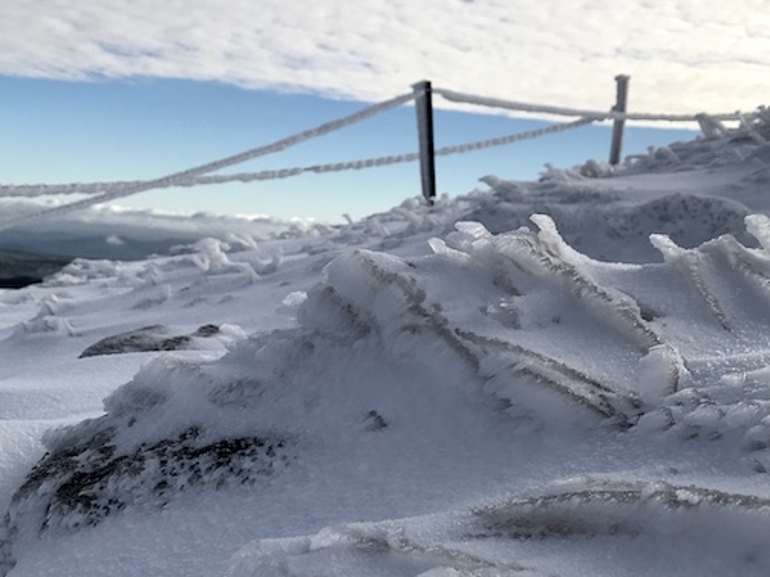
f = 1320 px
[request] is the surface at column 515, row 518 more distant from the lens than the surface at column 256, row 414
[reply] No.
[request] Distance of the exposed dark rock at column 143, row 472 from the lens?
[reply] The exposed dark rock at column 143, row 472 sits about 2.98 m away.
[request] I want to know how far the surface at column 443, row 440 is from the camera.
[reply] Approximately 2.84 m.
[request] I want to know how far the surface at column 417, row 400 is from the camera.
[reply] The surface at column 417, row 400 sits about 2.92 m away.
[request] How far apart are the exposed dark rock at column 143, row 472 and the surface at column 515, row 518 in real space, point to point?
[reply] Roughly 0.88 m.
